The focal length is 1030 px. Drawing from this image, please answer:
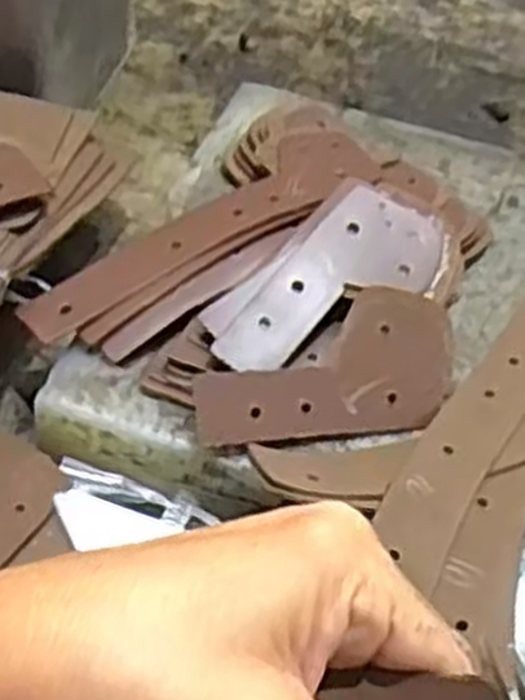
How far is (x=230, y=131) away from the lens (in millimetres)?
627

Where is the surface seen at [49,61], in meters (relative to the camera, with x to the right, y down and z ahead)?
(-0.129, -0.172, 0.630)

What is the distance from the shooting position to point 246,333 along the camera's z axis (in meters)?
0.470

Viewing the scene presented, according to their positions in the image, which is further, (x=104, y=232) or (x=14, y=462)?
(x=104, y=232)

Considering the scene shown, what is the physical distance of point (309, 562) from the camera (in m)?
0.203

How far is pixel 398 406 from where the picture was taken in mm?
475

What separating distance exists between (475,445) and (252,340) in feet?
0.358

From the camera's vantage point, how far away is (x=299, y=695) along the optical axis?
197 mm

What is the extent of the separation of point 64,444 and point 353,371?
13.8 centimetres

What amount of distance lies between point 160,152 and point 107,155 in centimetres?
10.8

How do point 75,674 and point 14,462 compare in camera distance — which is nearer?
point 75,674

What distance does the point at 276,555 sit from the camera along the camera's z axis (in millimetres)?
204

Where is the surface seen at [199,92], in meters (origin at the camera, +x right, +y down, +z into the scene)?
(-0.046, -0.180, 0.744)

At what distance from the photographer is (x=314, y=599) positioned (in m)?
0.201

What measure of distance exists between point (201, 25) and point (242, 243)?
0.353 m

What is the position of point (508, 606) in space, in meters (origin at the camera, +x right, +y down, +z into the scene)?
(0.096, 0.101, 0.407)

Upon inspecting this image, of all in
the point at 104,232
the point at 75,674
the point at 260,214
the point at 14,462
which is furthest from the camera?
the point at 104,232

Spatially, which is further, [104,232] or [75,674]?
[104,232]

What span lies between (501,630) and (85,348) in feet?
0.737

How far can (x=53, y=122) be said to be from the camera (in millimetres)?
578

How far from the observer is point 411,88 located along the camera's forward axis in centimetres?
77.8

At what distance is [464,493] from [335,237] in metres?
0.134

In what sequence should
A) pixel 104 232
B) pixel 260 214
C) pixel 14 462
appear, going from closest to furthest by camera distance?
pixel 14 462, pixel 260 214, pixel 104 232
